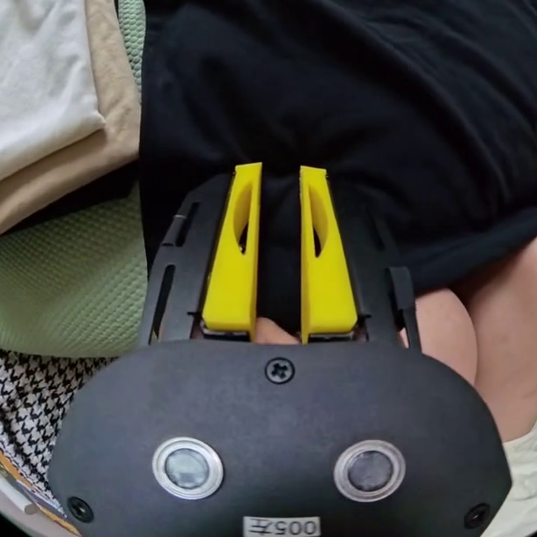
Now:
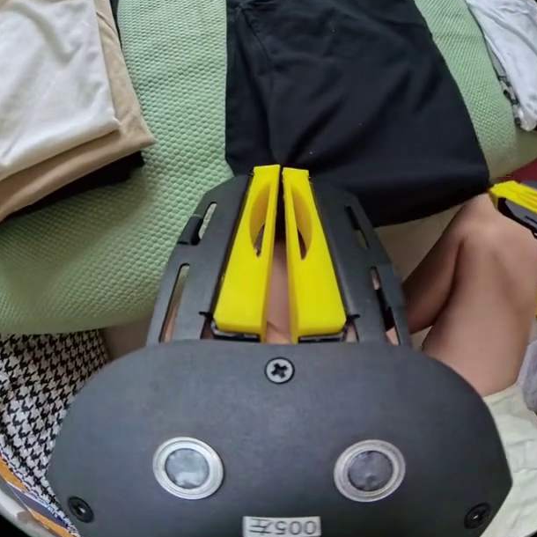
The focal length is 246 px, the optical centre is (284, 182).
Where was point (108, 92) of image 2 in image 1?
[88, 70]
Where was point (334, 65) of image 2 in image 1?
[419, 42]
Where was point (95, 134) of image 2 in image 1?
[70, 137]
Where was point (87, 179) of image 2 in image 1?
[70, 195]
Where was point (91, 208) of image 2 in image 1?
[81, 232]
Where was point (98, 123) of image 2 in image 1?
[72, 120]
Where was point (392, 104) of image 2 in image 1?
[486, 104]
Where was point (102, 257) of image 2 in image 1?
[99, 296]
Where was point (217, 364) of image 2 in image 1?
on the gripper
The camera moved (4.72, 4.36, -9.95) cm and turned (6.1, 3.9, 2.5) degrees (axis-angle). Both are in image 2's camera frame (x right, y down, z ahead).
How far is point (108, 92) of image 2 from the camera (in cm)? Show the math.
In image 1: (88, 70)
Lens distortion: too large to triangulate
Depth ≈ 23.5 cm
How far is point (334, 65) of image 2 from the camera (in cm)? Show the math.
In image 1: (419, 42)
Lens distortion: too large to triangulate
Depth ≈ 33.8 cm
